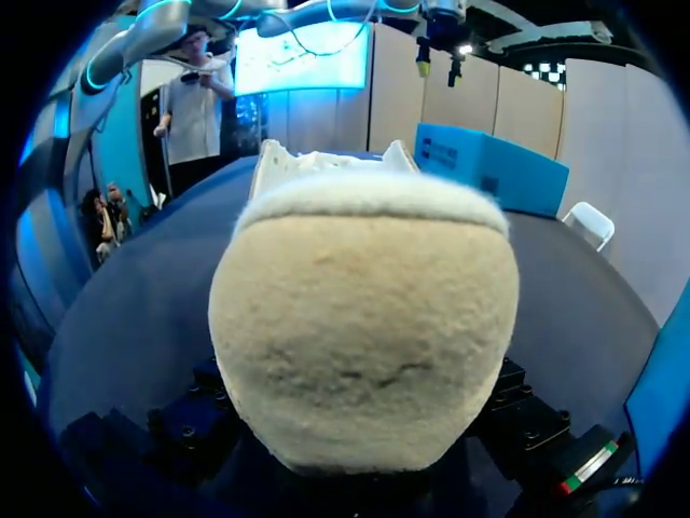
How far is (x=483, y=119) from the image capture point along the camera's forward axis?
1779 millimetres

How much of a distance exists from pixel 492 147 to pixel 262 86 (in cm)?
181.5

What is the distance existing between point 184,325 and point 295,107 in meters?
2.129

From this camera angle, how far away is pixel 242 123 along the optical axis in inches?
62.77

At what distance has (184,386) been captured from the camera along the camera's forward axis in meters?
0.099

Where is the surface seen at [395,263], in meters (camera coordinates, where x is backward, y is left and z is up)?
(-0.045, -0.007, 0.000)

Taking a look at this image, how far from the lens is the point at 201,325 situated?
142 millimetres

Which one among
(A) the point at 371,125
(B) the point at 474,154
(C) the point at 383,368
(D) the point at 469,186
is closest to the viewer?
(C) the point at 383,368

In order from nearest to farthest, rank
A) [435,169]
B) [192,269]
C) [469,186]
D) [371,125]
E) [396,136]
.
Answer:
1. [192,269]
2. [469,186]
3. [435,169]
4. [371,125]
5. [396,136]

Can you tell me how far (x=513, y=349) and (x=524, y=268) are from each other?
0.136 m

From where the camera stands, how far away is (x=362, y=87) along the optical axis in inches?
55.31

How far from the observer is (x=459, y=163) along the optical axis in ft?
1.298

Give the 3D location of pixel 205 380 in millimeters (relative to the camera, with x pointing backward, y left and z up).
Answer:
(-62, 58, -43)

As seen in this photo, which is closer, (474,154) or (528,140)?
(474,154)

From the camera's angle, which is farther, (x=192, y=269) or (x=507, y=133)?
(x=507, y=133)

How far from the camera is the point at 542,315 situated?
163 mm

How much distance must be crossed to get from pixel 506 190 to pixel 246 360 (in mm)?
481

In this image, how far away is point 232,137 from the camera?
1.622 metres

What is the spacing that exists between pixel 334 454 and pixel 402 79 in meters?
2.309

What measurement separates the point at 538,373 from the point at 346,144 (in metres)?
2.020

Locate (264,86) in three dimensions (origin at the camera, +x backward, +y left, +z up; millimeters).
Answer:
(-1253, 750, 1399)

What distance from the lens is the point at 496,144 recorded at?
1.016 feet

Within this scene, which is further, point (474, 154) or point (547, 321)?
point (474, 154)
